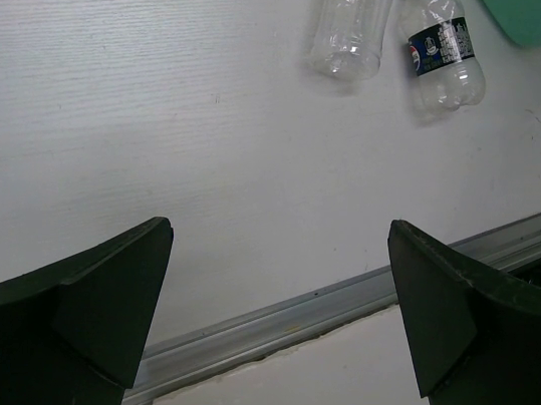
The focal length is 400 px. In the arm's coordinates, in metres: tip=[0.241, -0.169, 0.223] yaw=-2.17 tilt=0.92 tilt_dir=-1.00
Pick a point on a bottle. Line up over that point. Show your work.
Bottle: pixel (434, 29)
Spot straight below the gripper: (176, 189)
Gap right in the picture ≈ 0.237 m
Gap up in the picture ≈ 0.152 m
Picture right, in the arm's axes = (cos(yaw), sin(yaw)) = (cos(-2.17), sin(-2.17)) = (-0.564, -0.826)
Picture up, in the arm's axes = (-sin(yaw), cos(yaw)) = (0.826, -0.564)
Move = gap right × picture right + gap up × picture up = 0.237 × (-0.564, -0.826) + 0.152 × (0.826, -0.564) = (-0.008, -0.281) m
Target = tip + move = (0.241, -0.169) + (-0.008, -0.281) = (0.233, -0.450) m
Length of the move = √((-0.008)² + (-0.281)²) = 0.281 m
Lined up before the move (within 0.02 m)? 0.281 ≥ 0.02, so no
